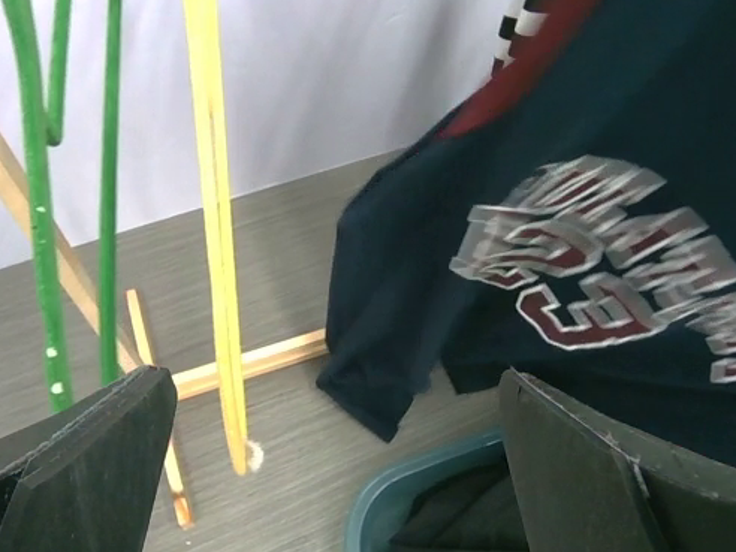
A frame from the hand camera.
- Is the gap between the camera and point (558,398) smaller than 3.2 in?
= No.
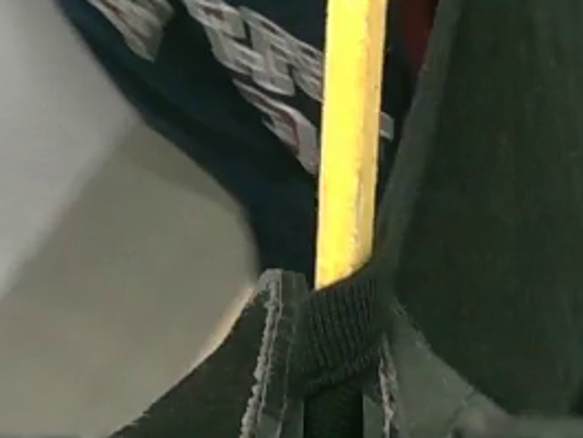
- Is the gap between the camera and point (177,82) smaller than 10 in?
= No.
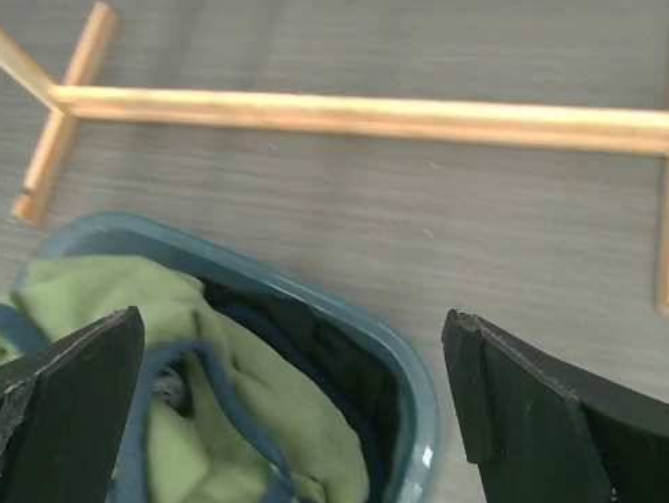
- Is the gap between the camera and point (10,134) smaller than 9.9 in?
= No.
